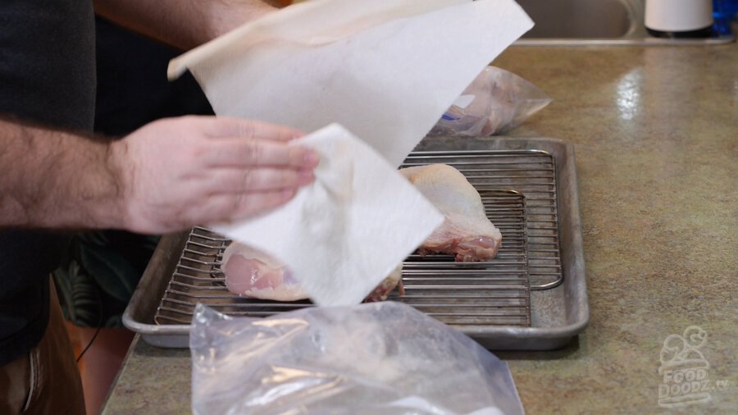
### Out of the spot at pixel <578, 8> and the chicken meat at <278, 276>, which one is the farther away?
The more distant is the spot at pixel <578, 8>.

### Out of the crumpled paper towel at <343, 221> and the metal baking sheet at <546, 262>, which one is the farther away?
The more distant is the metal baking sheet.

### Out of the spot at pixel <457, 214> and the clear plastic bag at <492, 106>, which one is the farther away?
The more distant is the clear plastic bag at <492, 106>.

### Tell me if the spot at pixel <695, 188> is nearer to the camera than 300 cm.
yes

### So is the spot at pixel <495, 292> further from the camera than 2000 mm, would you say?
no

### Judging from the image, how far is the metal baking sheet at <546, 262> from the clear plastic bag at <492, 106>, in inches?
About 12 in apart.

